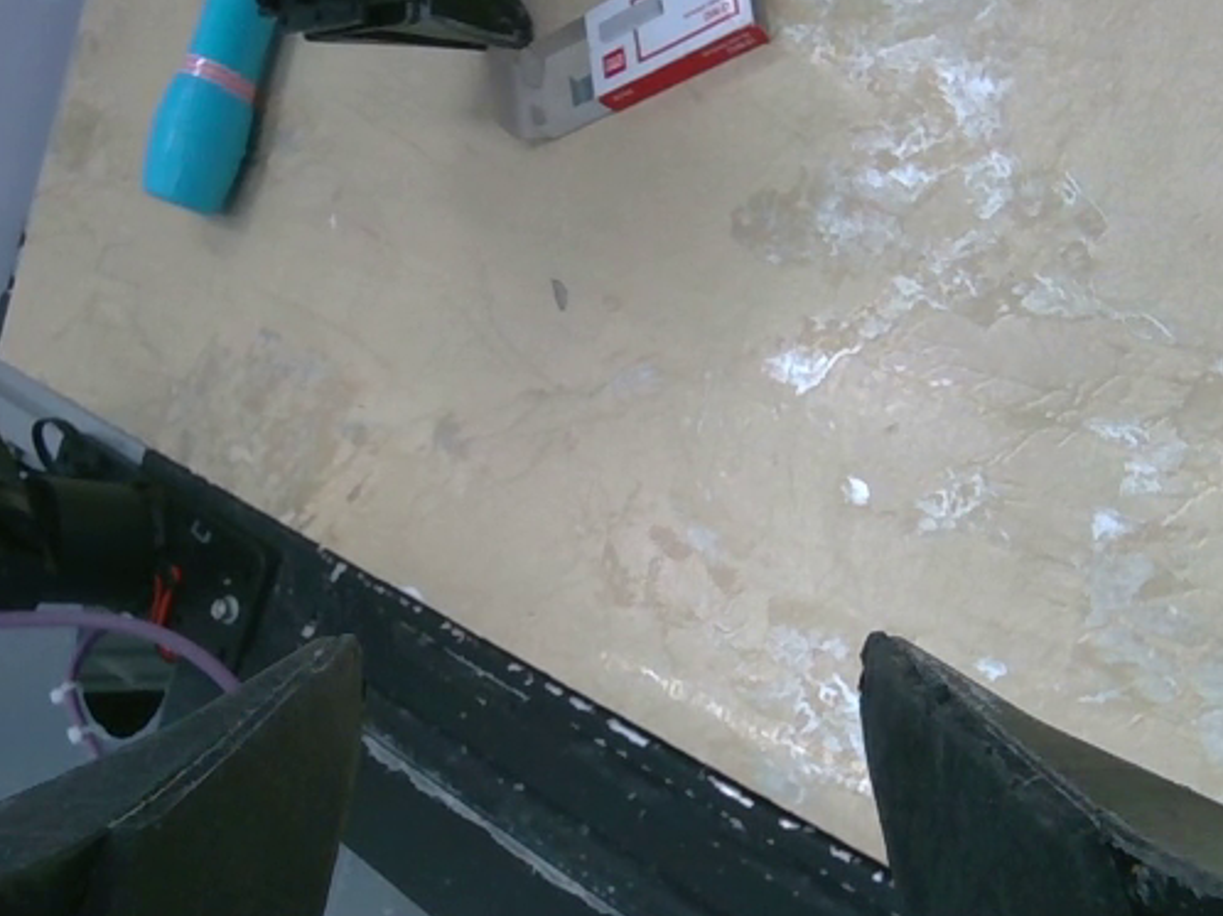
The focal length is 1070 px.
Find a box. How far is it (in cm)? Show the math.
Pixel: (669, 25)
Opposite edges: (609, 0), (655, 93)
Apparent span = sqrt((655 - 609)^2 + (93 - 0)^2) = 104 px
Physical span ≈ 4.1 cm
Distance = focal length * physical span / apparent span = 1070 * 4.1 / 104 = 42.2 cm
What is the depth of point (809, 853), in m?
0.347
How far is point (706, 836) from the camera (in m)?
0.368
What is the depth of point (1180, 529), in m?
0.296
